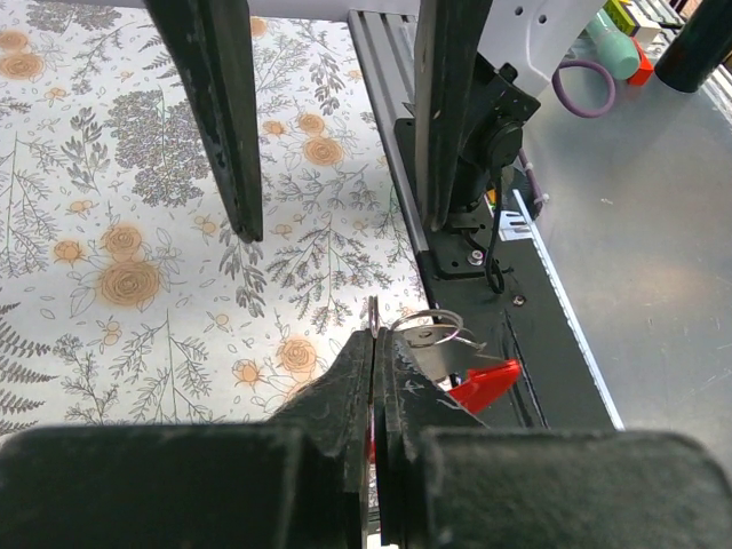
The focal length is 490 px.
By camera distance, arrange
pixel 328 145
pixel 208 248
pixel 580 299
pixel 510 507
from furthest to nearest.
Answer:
1. pixel 328 145
2. pixel 580 299
3. pixel 208 248
4. pixel 510 507

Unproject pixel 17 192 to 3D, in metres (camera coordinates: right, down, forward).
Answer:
(-0.285, -0.067, 0.413)

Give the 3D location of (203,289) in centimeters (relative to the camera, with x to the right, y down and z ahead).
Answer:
(-12.8, 1.2, 39.2)

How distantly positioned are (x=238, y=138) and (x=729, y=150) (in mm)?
730

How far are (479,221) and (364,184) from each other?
0.384 feet

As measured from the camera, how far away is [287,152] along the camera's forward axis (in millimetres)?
488

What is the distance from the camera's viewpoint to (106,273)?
38.7 cm

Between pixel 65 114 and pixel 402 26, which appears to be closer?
pixel 65 114

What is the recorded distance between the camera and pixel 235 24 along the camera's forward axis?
0.119 metres

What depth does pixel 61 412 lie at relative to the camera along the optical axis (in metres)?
0.327

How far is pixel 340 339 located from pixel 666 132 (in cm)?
52.5

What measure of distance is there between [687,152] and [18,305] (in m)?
0.721

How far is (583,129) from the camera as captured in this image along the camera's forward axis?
23.22 inches

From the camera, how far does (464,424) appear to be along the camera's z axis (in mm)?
75

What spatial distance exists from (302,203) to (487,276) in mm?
181

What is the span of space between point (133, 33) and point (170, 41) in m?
0.540

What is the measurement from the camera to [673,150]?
0.599m

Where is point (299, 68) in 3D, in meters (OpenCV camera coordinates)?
(-0.075, -0.234, 0.562)

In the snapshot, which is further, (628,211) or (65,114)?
(628,211)

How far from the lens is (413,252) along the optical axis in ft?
1.491

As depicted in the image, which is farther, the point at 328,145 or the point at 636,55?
the point at 636,55

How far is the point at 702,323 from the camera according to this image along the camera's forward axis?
455 millimetres

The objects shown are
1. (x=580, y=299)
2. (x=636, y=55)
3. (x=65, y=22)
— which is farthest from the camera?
(x=636, y=55)
